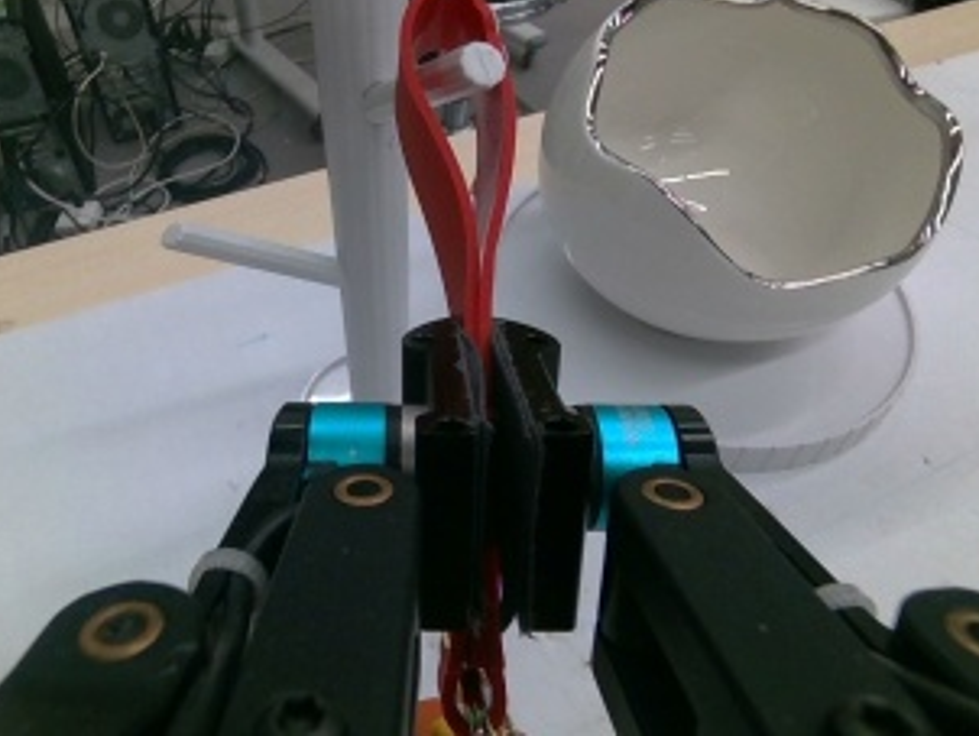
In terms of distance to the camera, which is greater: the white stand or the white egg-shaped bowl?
the white egg-shaped bowl
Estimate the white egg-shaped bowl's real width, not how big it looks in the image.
127 millimetres
